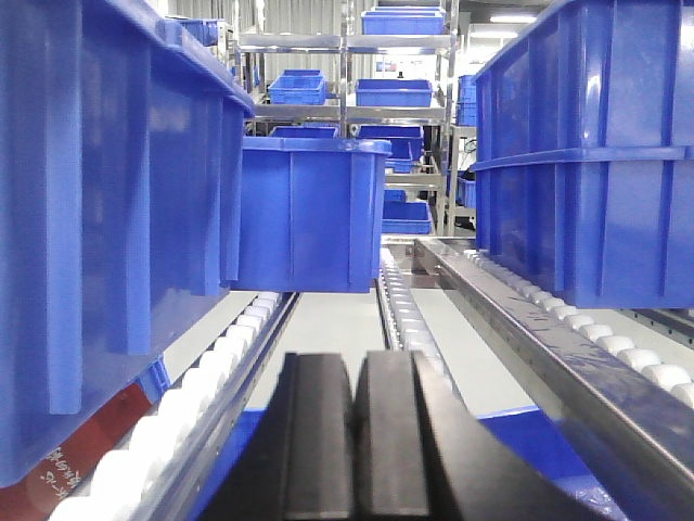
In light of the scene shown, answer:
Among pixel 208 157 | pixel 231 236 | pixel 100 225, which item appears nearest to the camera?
pixel 100 225

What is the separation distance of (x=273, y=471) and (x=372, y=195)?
0.518 metres

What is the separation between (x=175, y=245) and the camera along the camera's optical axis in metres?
0.362

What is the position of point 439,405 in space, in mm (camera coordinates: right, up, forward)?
(16, -28, 93)

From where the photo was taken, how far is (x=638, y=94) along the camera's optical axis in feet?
1.691

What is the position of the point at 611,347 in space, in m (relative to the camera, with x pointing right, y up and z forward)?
(0.201, -0.080, 0.411)

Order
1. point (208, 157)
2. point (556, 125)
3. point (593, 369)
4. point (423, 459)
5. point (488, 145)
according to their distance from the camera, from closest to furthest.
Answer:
point (423, 459) < point (593, 369) < point (208, 157) < point (556, 125) < point (488, 145)

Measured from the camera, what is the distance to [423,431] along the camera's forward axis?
0.088 metres

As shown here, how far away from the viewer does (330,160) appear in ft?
1.861

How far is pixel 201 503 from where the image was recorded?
28.5cm

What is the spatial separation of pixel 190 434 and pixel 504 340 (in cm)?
31.3

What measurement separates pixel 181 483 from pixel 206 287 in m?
0.191

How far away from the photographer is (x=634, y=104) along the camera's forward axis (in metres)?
0.514

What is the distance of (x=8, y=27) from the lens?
17.3 cm

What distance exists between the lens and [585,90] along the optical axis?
1.855 ft

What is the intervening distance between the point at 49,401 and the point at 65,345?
0.024m

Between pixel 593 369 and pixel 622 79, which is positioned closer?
pixel 593 369

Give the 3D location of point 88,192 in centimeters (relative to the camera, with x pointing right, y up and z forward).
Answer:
(-11.0, 2.2, 23.1)

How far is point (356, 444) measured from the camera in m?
0.087

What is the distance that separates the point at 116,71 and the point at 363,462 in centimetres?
22.9

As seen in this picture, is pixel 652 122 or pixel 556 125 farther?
pixel 556 125

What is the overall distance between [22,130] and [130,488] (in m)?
0.152
